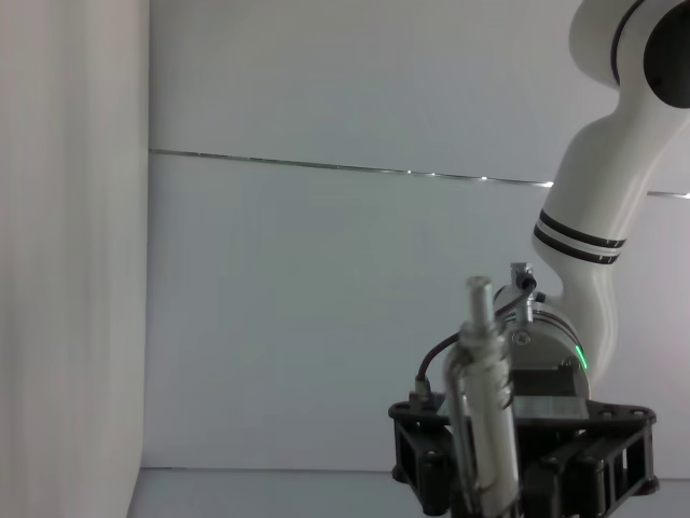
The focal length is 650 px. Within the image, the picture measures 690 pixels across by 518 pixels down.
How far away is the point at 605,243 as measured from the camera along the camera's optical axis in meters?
0.406

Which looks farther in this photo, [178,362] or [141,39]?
[178,362]

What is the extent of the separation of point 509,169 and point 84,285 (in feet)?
1.604

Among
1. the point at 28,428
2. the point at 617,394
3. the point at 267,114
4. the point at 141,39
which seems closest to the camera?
the point at 28,428

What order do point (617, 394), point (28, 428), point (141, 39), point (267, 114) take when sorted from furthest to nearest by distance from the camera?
point (617, 394) → point (267, 114) → point (141, 39) → point (28, 428)

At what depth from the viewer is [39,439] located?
389mm

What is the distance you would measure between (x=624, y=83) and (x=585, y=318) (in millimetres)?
147

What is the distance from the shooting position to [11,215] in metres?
0.318

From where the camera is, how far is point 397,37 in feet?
2.309

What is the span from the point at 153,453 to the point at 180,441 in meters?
0.037

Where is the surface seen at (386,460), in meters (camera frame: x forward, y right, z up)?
(0.856, 0.045, -0.261)

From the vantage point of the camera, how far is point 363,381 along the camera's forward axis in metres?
0.822

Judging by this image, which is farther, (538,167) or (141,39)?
(538,167)

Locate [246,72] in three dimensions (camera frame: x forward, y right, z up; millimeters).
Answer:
(702, -113, 201)

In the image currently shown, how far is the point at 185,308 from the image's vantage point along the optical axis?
779mm

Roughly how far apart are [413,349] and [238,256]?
9.62 inches

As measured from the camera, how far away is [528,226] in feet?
2.573

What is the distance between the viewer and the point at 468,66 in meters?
0.720

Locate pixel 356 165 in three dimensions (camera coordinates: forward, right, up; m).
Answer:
(0.742, 0.005, 0.108)

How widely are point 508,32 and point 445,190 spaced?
182 mm

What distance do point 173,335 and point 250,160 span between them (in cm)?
23.3

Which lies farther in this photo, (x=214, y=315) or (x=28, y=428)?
(x=214, y=315)

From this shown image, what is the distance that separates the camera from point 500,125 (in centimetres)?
74.3
